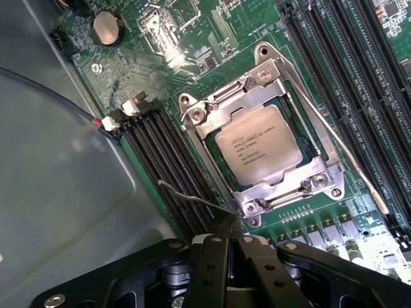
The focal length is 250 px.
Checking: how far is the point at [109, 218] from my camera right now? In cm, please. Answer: 15.8 cm
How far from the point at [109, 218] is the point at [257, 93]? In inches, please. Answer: 4.6 in
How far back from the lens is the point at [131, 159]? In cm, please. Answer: 19.0 cm
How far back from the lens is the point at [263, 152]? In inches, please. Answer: 6.0 in
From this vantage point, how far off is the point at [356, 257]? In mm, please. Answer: 155 mm
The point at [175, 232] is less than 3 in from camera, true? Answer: no
